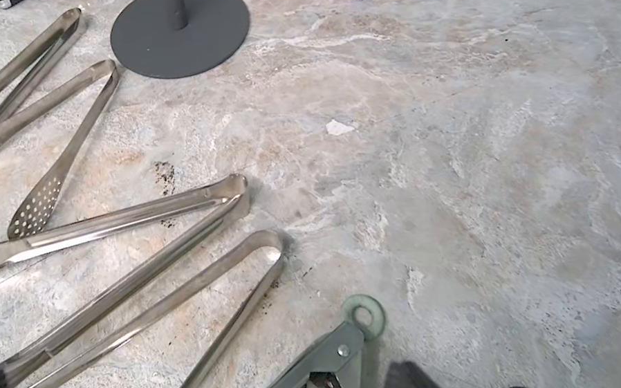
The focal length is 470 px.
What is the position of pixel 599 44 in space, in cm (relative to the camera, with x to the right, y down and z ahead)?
(23.6, -12.4, 46.3)

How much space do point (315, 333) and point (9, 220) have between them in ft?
0.783

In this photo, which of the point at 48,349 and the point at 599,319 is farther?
the point at 599,319

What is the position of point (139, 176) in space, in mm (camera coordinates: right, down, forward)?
(-136, -12, 354)

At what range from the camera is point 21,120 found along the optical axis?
1.212 feet

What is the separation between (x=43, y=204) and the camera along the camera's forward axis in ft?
1.065

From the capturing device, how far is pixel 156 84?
408mm

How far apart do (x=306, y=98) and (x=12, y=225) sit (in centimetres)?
25.7

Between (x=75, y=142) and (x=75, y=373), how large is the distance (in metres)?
0.171

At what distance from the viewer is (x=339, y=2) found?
481 millimetres

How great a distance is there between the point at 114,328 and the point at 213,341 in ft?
0.209

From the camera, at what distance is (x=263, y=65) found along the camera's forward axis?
42.8cm

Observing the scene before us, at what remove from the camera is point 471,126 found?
0.405 metres

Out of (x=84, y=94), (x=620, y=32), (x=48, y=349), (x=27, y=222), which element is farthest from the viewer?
(x=620, y=32)

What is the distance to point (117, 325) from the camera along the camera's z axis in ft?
0.955

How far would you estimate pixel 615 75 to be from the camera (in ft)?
1.456

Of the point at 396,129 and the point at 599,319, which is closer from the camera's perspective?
the point at 599,319

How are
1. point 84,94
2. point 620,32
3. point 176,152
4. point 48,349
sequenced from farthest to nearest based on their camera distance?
1. point 620,32
2. point 84,94
3. point 176,152
4. point 48,349

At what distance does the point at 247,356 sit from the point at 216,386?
0.025m

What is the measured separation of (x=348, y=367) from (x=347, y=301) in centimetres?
4.1

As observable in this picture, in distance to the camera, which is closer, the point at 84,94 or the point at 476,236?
the point at 476,236

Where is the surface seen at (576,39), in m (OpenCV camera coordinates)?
(0.221, -0.130, 0.465)

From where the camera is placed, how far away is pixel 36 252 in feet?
1.008
